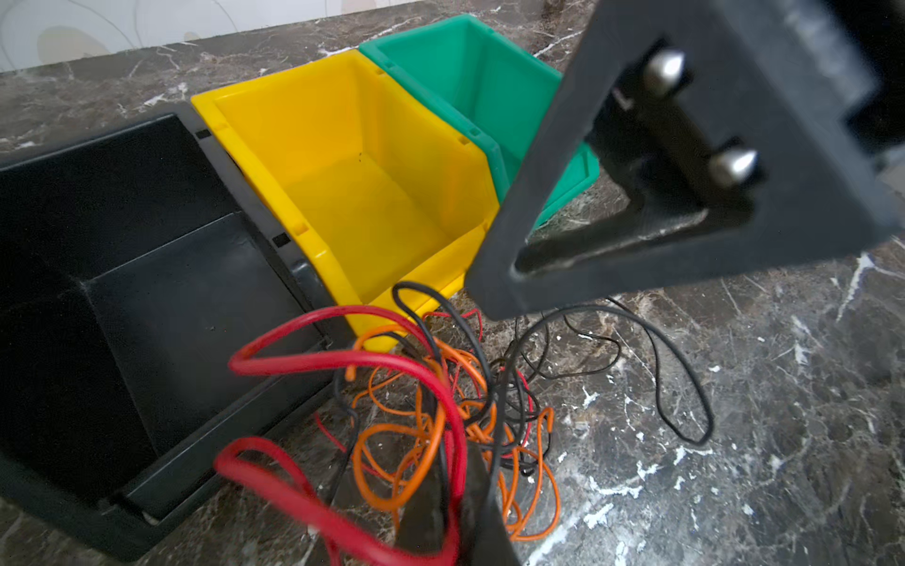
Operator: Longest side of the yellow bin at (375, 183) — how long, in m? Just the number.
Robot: 0.183
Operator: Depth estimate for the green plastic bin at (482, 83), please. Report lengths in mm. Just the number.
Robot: 310
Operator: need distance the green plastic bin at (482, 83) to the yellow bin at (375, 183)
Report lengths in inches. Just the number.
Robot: 5.6
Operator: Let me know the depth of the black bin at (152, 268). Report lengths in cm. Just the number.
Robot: 21.8
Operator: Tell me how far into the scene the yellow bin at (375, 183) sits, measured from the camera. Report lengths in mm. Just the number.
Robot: 280
